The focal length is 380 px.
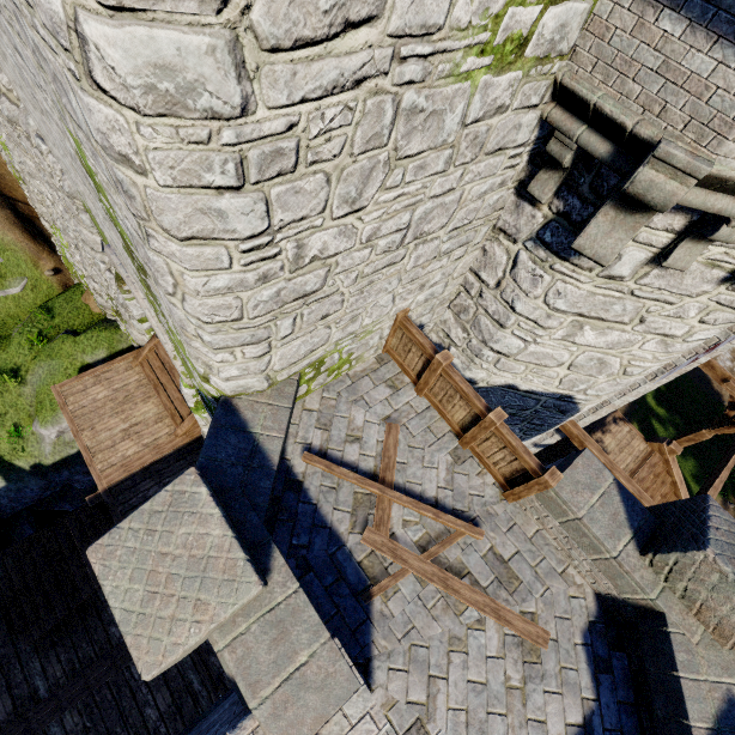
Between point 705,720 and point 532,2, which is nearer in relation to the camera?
point 532,2

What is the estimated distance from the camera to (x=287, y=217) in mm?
3141

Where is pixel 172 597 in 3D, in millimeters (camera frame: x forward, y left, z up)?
(3456, 1787, -2117)

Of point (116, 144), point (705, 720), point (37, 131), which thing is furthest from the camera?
point (37, 131)

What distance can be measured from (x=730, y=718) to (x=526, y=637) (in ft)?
7.23

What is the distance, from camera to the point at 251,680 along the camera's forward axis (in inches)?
150

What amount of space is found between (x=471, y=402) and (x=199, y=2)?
17.4 feet

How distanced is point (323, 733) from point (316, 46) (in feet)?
18.7

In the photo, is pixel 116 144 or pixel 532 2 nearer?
pixel 116 144

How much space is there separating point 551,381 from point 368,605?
5.42 metres

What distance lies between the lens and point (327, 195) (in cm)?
324

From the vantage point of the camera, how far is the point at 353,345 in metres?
6.18

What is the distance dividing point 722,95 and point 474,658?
21.8 ft

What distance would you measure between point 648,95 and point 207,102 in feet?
12.8

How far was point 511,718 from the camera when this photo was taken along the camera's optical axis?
193 inches

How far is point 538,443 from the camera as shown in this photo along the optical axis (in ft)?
42.1

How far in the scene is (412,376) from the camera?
697 cm

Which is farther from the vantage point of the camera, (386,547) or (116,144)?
(386,547)

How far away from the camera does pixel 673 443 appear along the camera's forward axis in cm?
1271

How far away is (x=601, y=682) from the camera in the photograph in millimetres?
5288

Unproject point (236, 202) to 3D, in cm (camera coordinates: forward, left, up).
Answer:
(273, 93, 117)

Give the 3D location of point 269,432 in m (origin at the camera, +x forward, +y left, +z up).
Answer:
(5.11, 1.31, -0.88)

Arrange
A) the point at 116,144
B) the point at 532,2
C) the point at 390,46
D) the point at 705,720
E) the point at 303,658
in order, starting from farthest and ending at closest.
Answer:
the point at 705,720, the point at 303,658, the point at 532,2, the point at 390,46, the point at 116,144
